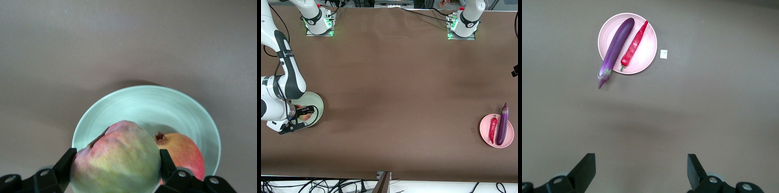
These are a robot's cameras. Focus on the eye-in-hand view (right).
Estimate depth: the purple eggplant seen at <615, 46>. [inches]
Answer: ~19.7 in
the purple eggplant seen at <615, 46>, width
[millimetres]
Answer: ~36 mm
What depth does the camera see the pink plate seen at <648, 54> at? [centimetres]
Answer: ~53.9 cm
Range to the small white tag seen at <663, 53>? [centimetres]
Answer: ~54.9 cm
